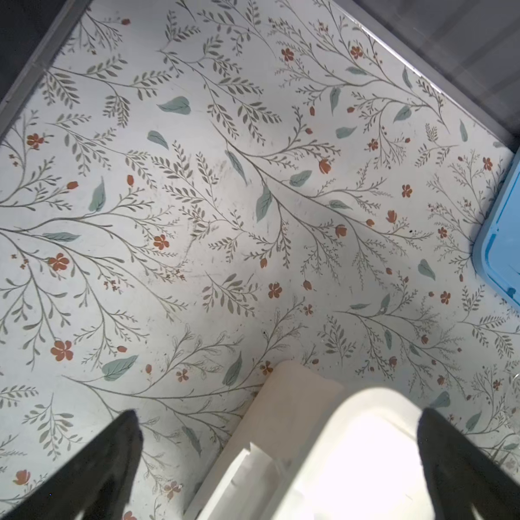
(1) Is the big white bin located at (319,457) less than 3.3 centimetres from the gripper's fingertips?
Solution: nope
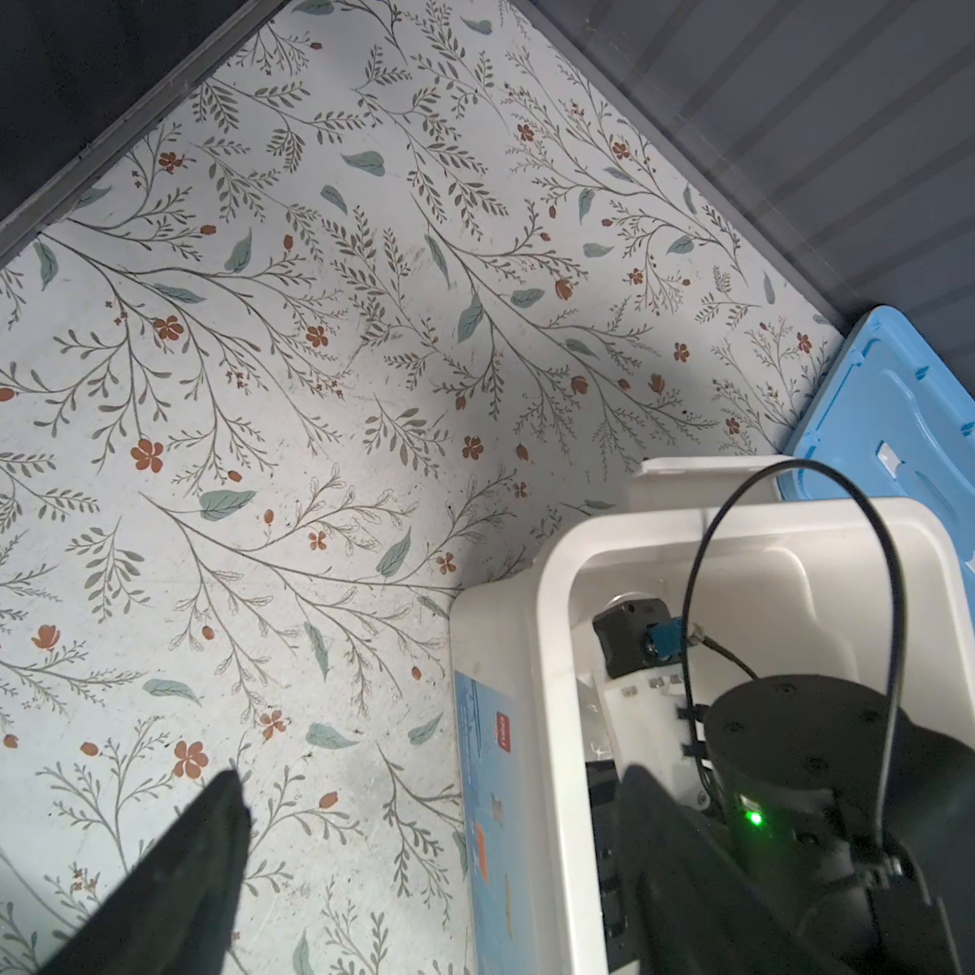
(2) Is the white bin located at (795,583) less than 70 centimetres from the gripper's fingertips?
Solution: yep
